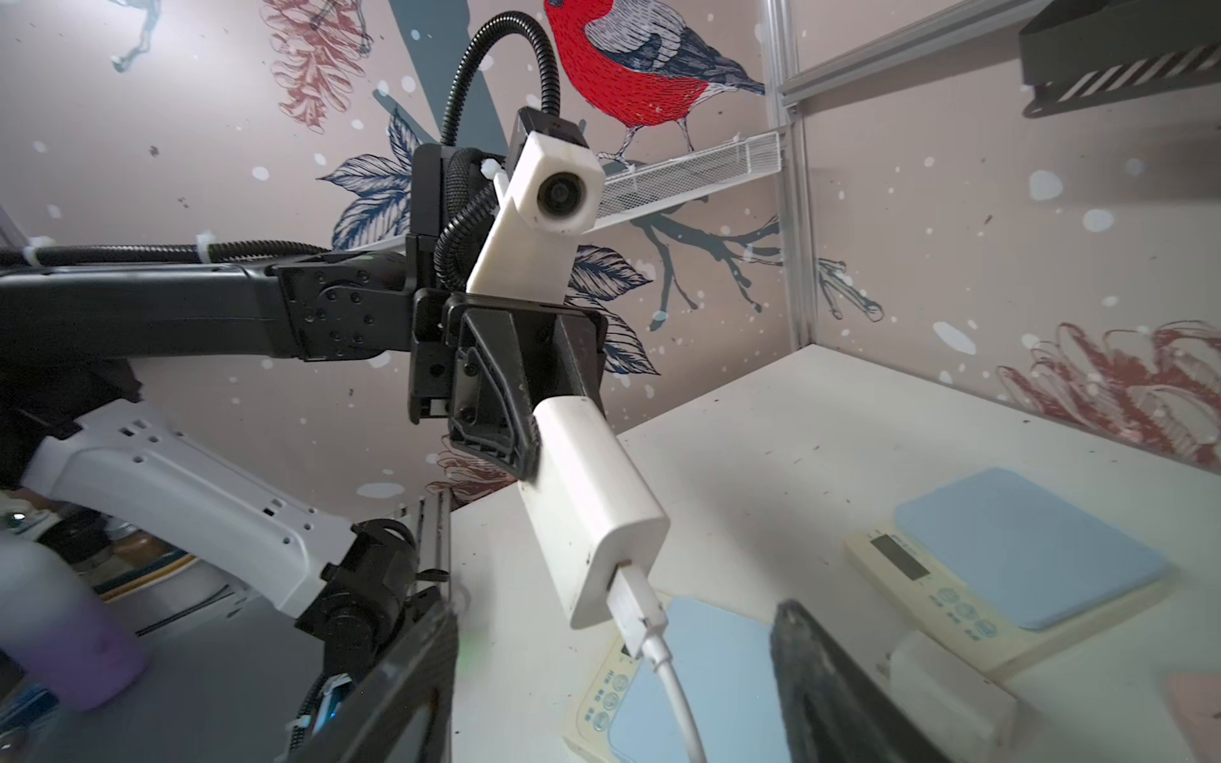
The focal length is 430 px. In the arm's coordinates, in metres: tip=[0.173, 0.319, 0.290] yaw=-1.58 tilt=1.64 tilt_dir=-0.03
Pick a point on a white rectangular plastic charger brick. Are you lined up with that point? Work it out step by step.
White rectangular plastic charger brick: pixel (956, 706)
Spot straight below the gripper: below the image
Gap right in the image: about 0.159 m
Gap up in the image: about 0.098 m
Image right, in the arm's axes = (cos(yaw), sin(yaw)) = (cos(-1.58), sin(-1.58)) = (-0.009, -1.000)
Image up, in the arm's axes = (-sin(yaw), cos(yaw)) = (1.000, -0.009)
Move = gap right * image right + gap up * image up = 0.159 * (-0.009, -1.000) + 0.098 * (1.000, -0.009) = (0.097, -0.160) m
Target = tip + move = (0.173, 0.319) + (0.097, -0.160) = (0.270, 0.159) m
Length of the move = sqrt(0.097^2 + (-0.160)^2) = 0.187 m
Lined up (within 0.02 m)? 0.187 >= 0.02, so no
